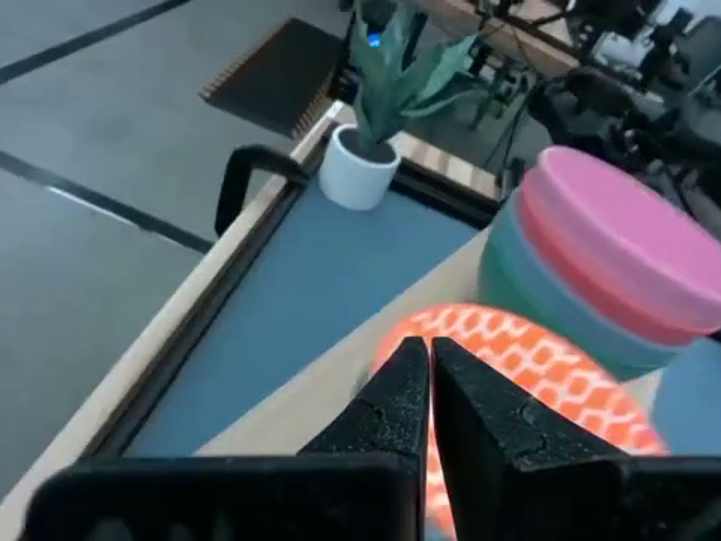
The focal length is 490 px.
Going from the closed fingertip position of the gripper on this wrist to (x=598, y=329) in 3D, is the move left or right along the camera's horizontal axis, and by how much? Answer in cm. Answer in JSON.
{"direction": "right", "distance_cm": 12.0}

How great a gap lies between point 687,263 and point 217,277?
41.8 centimetres

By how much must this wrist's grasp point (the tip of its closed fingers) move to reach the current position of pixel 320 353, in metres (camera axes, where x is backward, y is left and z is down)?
(-0.405, 0.057, 0.068)

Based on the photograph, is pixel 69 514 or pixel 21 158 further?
pixel 21 158

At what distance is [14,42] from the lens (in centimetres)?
194.1

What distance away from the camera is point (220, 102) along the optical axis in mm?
2139

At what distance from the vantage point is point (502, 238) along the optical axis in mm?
311

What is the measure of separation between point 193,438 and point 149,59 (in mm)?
2260

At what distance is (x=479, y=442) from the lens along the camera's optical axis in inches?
2.73

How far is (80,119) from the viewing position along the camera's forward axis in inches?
69.82

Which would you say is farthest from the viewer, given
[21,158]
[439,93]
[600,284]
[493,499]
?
[21,158]

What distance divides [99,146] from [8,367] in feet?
2.914

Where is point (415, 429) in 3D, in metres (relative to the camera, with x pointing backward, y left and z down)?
(-0.065, -0.007, 0.021)

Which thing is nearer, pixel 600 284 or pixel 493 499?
pixel 493 499

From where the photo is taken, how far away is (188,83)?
7.238 feet

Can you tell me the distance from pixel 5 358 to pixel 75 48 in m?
1.520

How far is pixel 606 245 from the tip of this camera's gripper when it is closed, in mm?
186

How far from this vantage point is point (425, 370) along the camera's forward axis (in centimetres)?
8.5

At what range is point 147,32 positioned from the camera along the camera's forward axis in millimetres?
2381

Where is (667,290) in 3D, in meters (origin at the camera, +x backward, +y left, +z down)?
(-0.245, -0.161, 0.011)

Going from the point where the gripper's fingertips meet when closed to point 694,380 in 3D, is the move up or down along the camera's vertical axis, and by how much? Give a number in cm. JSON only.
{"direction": "down", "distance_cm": 15.1}

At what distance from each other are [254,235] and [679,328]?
0.449 metres

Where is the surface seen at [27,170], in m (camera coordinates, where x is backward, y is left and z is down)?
(-1.518, 1.009, -0.303)

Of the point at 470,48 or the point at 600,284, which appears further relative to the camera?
the point at 470,48

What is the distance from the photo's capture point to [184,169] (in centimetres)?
179.1

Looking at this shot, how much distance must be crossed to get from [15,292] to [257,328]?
3.420ft

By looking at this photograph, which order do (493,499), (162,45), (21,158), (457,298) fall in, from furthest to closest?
(162,45) → (21,158) → (457,298) → (493,499)
